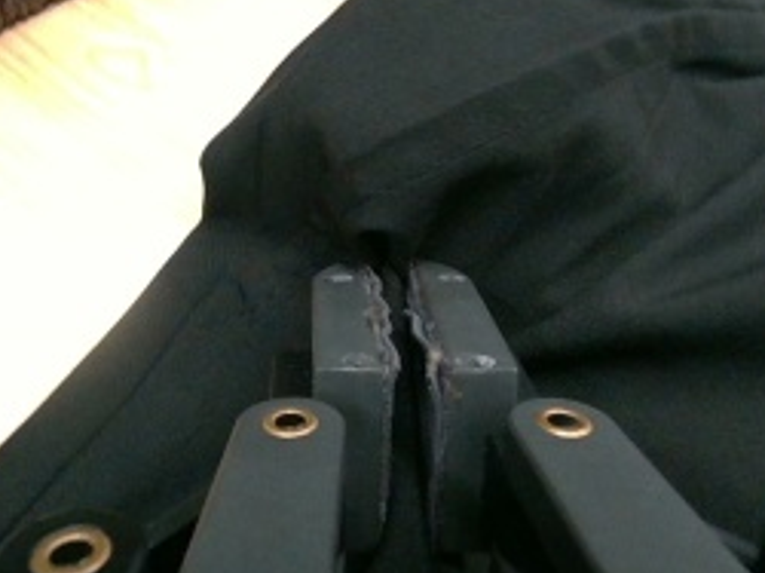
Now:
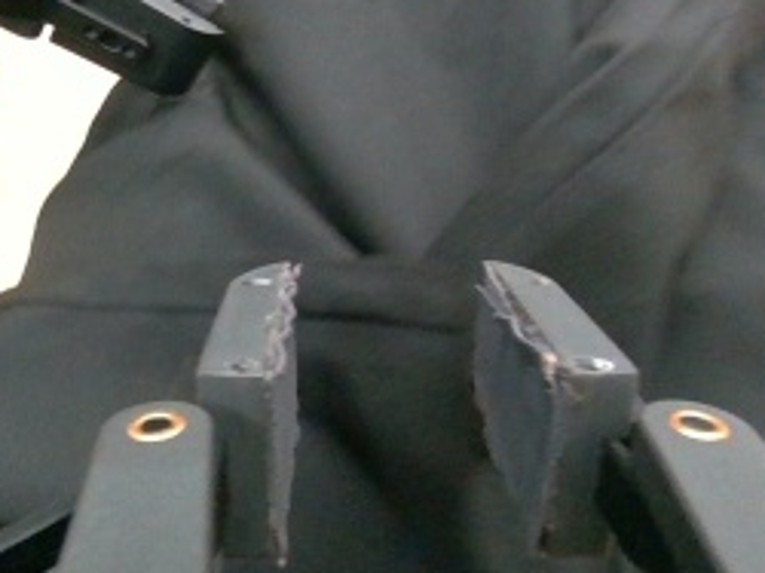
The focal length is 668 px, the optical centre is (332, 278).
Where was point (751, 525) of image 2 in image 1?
on the gripper
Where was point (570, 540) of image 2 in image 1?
on the gripper
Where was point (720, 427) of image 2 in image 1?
on the gripper
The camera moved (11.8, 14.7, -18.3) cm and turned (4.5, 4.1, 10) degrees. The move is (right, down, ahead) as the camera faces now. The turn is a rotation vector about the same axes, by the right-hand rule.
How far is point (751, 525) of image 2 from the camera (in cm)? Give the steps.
Same point in image 1: it moves with the camera, so can't triangulate
Depth ~ 5.6 cm
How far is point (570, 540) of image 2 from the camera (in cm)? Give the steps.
Same point in image 1: it moves with the camera, so can't triangulate
Depth ~ 7.8 cm
